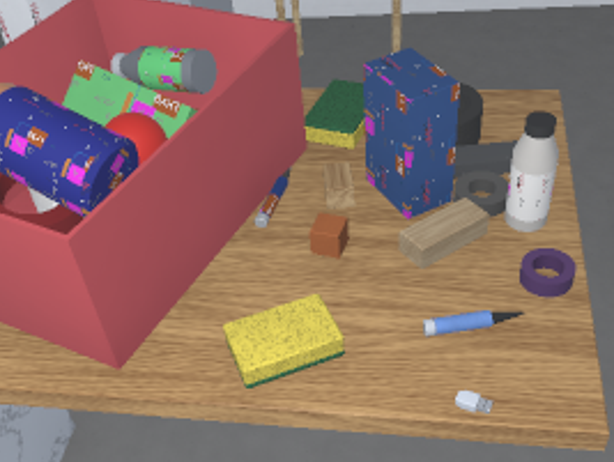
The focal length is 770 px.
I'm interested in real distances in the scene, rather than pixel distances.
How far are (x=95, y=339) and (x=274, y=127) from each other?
0.333 meters

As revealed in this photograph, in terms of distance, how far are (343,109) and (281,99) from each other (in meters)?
0.130

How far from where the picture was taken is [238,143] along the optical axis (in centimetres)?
84.8

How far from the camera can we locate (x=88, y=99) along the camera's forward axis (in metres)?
0.908

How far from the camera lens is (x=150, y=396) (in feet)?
2.365

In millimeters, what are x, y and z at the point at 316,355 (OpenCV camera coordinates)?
(9, 118, 723)

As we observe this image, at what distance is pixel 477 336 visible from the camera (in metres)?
0.745

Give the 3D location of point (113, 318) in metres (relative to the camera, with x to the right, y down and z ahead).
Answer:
(-0.182, 0.082, 0.720)

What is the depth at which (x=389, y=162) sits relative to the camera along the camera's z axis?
873mm

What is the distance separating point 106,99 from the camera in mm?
901

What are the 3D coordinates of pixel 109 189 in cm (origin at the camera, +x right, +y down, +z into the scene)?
(-18.6, -3.8, 73.1)

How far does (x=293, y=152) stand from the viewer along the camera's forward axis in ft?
3.198

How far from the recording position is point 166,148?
0.732 m

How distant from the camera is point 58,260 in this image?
667 mm
